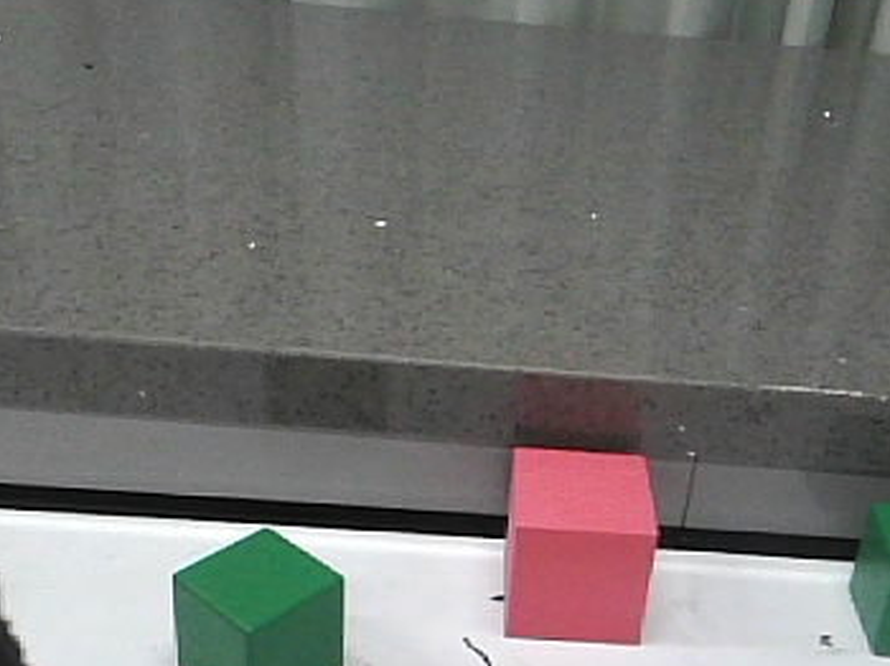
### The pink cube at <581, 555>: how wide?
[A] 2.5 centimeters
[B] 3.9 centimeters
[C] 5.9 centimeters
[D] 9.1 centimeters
C

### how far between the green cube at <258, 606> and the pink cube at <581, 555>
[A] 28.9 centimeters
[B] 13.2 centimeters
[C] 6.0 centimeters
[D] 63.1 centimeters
B

